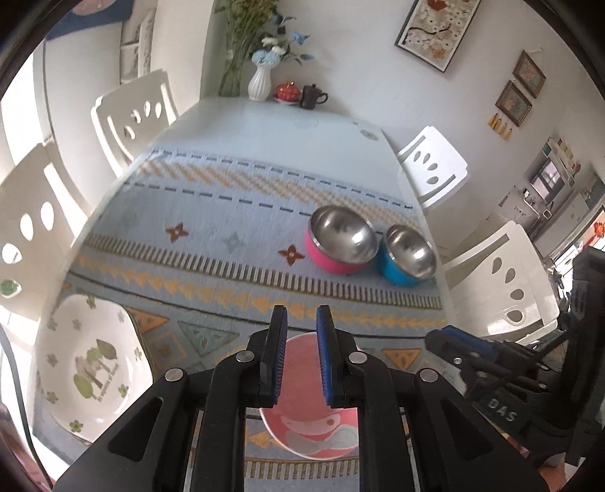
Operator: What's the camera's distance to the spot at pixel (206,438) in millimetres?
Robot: 39 mm
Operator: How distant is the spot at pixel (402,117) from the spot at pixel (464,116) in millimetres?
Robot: 361 mm
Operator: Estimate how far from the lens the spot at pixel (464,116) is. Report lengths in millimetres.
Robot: 801 mm
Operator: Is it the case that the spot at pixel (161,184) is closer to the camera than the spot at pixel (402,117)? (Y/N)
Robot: Y
